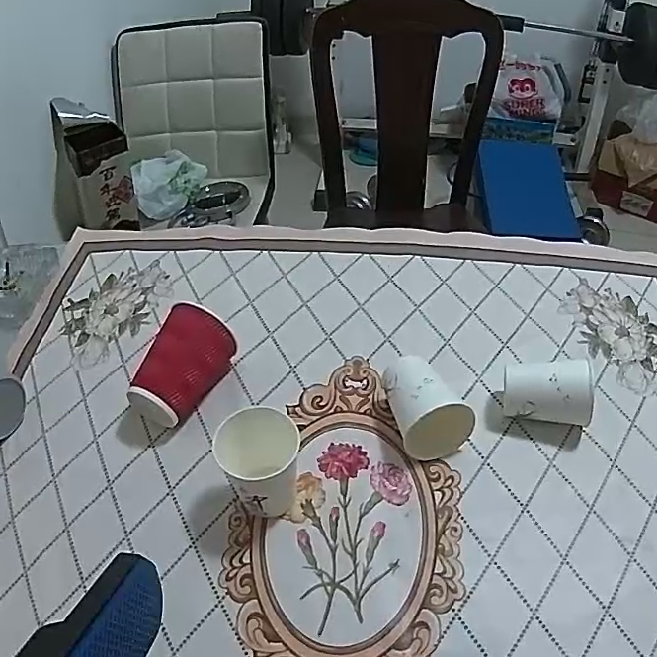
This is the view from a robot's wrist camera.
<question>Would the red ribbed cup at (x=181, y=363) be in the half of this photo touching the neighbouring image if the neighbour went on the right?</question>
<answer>no</answer>
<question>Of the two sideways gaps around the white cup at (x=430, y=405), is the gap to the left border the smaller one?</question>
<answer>no</answer>
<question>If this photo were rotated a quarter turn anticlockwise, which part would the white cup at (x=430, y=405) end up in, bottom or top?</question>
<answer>top</answer>
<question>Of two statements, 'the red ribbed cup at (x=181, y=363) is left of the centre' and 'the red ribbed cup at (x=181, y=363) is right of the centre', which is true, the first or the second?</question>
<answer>the first</answer>
